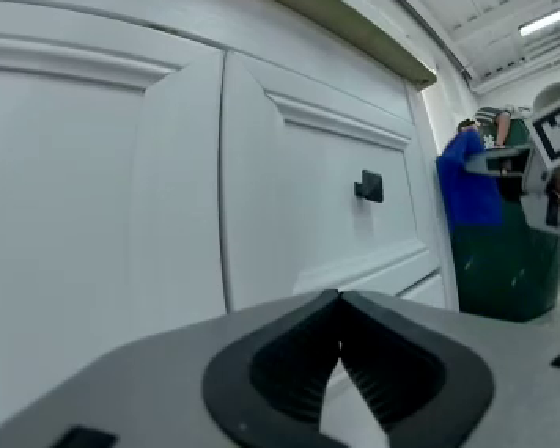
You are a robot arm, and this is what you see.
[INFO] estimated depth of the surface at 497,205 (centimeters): 25.2
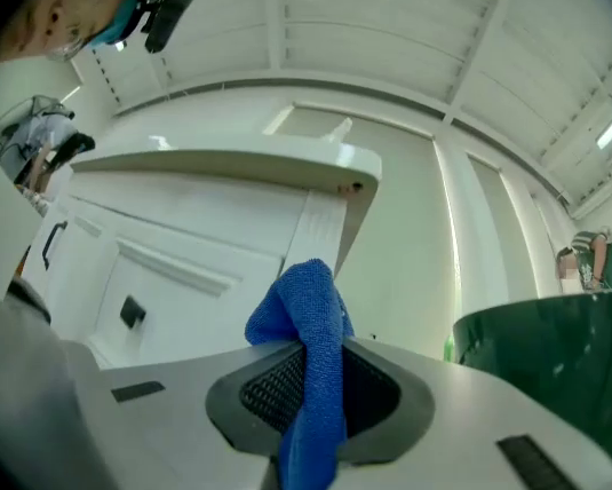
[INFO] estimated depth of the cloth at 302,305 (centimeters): 9.2
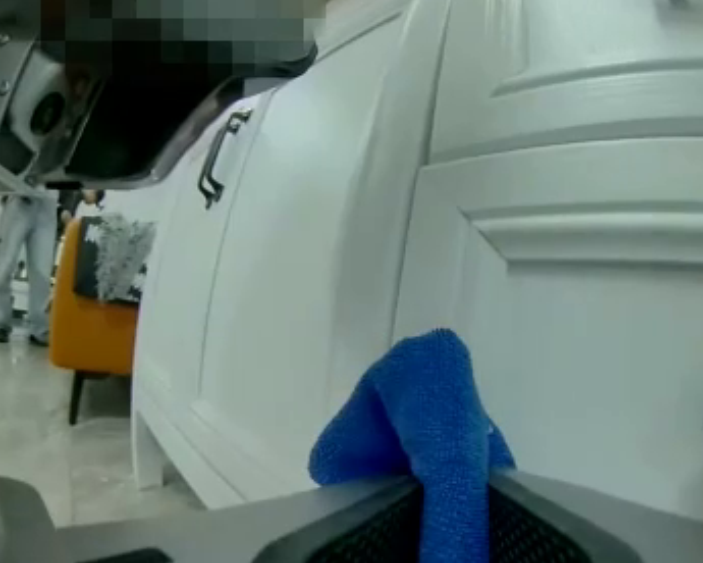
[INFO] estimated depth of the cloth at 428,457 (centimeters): 8.4
